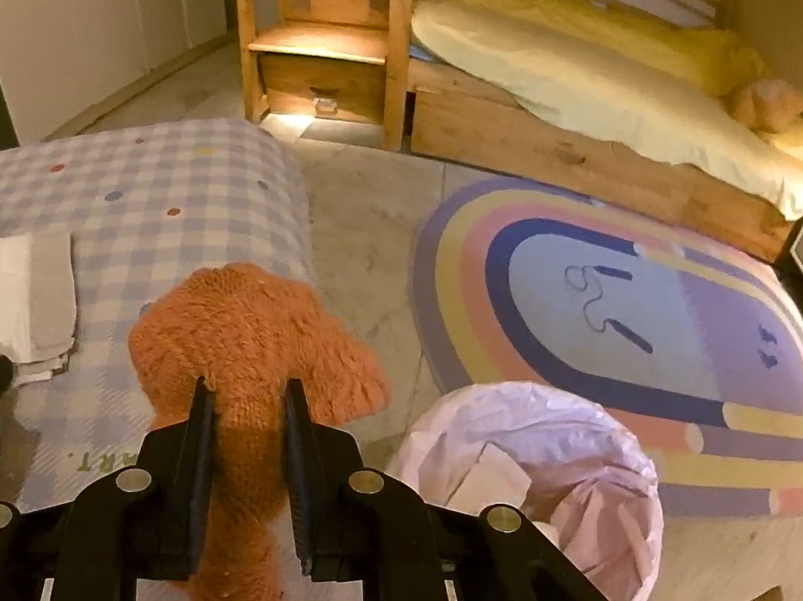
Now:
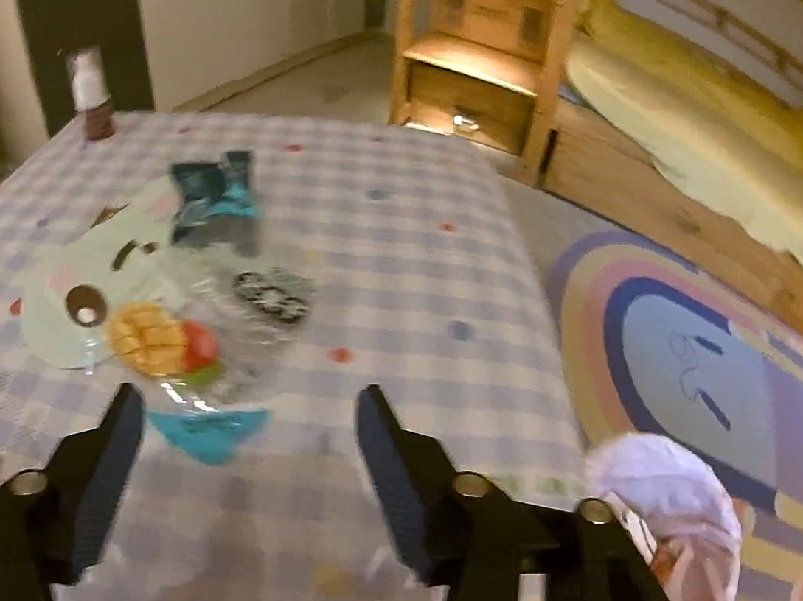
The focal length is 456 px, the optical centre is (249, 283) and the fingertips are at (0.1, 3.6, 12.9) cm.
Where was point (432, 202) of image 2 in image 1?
[168, 190]
